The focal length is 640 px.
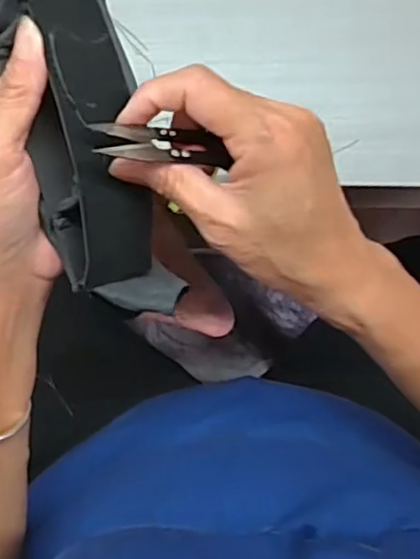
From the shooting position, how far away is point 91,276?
11.74 inches

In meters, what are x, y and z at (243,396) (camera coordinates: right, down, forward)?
(0.020, 0.074, 0.425)

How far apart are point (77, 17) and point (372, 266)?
0.173 m

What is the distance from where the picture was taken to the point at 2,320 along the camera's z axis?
0.302 meters

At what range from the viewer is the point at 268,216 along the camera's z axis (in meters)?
0.269

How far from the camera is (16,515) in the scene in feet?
1.126

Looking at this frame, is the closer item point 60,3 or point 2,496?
point 60,3

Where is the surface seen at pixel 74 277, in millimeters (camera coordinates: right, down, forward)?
(-66, -1, 305)

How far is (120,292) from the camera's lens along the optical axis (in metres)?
0.308

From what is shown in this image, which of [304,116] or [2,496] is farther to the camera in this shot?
[2,496]

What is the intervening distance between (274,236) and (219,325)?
581mm

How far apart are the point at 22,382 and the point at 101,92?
15.4 cm

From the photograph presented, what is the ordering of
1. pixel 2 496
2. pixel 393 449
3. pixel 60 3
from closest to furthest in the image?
pixel 60 3 < pixel 2 496 < pixel 393 449

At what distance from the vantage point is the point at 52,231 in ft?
0.968

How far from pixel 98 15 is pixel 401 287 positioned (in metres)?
0.188

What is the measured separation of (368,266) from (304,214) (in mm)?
47

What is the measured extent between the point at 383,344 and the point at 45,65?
0.641 ft

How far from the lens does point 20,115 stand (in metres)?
0.261

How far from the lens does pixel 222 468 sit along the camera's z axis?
358mm

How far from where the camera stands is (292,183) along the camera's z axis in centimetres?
26.5

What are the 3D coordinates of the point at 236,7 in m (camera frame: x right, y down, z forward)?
(0.018, -0.189, 0.435)

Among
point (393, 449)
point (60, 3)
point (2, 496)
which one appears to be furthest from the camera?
point (393, 449)
